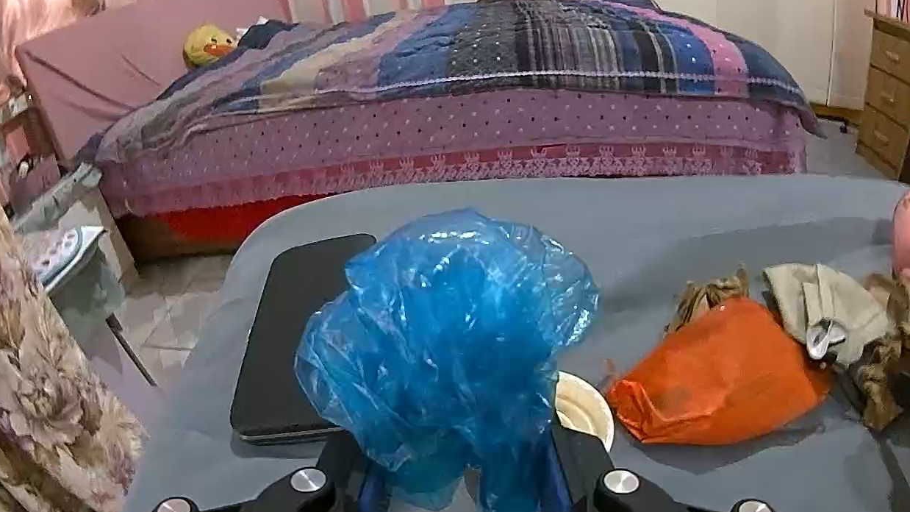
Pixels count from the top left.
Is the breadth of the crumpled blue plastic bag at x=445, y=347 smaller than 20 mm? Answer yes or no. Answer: no
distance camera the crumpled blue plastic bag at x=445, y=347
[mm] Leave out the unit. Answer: 80
